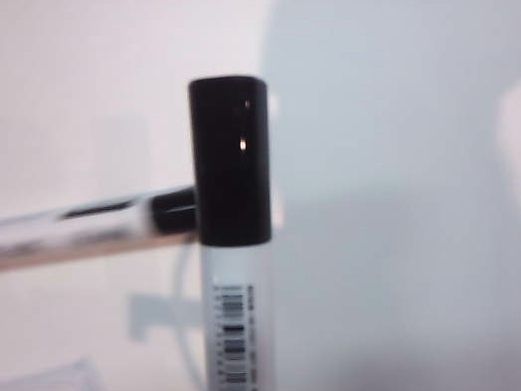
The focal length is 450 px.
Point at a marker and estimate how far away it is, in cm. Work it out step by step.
Pixel: (74, 232)
Endpoints: (74, 207), (82, 255)
Size in pixels = √((82 - 74)² + (255 - 207)²) = 49 px
Real size ≈ 1.8 cm
Depth = focal length · real size / size in pixels = 450 · 1.8 / 49 = 16.5 cm
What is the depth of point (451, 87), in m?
0.134
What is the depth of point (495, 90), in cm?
13.2
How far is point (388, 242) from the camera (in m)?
0.146
